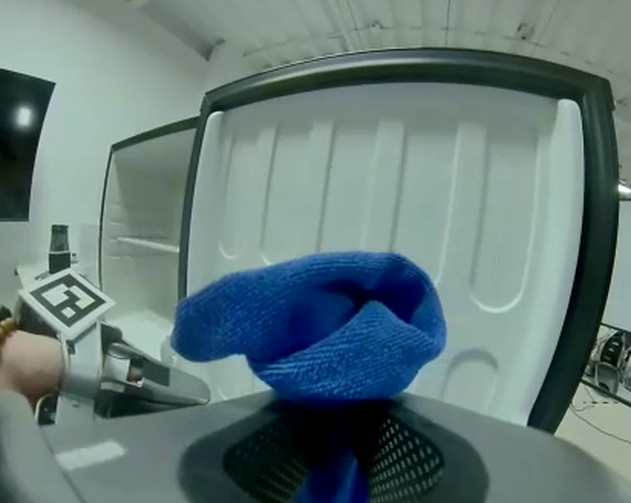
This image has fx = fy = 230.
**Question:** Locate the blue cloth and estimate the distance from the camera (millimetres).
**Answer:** (314,321), 75 mm

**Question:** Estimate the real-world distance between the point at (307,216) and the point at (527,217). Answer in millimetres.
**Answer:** Looks like 174 mm.

